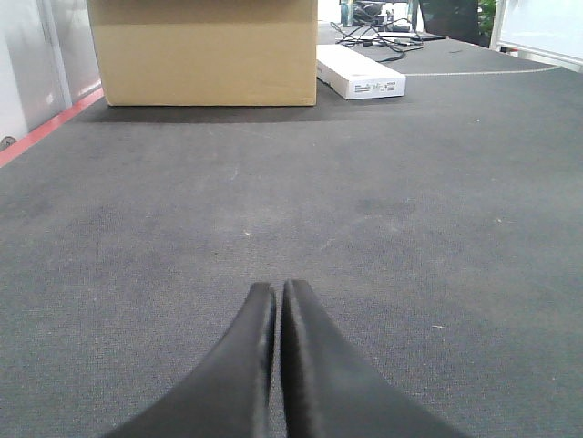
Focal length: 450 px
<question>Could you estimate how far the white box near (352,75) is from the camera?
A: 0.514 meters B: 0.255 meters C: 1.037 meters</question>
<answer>C</answer>
